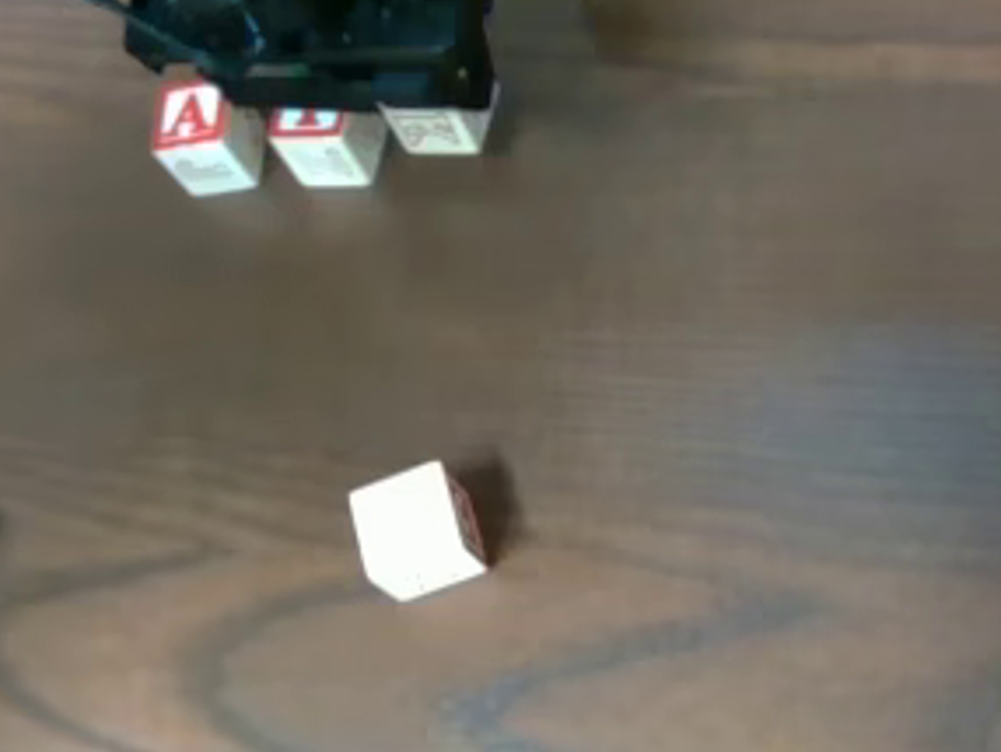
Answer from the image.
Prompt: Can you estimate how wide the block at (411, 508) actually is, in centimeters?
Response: That'd be about 3.5 centimeters.

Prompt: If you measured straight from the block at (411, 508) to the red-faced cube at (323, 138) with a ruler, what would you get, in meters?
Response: It's about 0.148 meters.

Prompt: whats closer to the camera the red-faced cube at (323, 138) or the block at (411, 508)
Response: The block is nearer.

